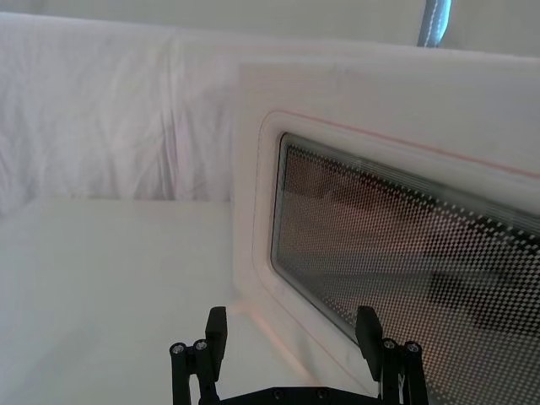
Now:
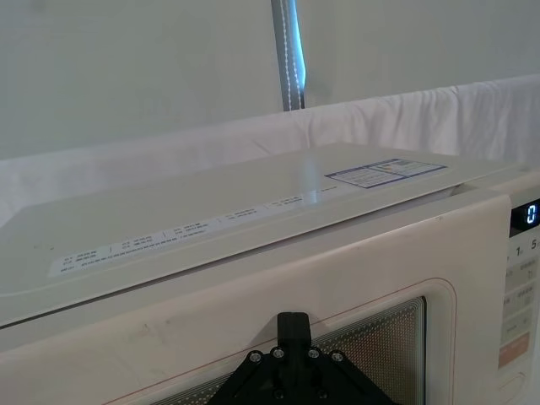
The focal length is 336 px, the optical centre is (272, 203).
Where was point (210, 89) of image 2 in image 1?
[358, 23]
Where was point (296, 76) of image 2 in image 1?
[437, 28]
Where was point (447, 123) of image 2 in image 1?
out of view
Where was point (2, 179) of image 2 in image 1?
[216, 42]
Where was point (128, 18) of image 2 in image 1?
out of view
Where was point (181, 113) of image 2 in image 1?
[328, 39]
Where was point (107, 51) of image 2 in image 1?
out of view
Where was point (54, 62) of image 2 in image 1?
out of view
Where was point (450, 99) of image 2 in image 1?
out of view
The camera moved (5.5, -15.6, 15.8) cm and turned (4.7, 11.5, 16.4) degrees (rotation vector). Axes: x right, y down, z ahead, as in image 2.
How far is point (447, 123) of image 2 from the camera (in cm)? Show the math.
Same point in image 1: out of view, so can't triangulate
Depth by eye: about 69.1 cm
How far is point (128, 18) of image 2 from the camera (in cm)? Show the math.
Same point in image 1: out of view, so can't triangulate
Depth by eye: about 65.6 cm
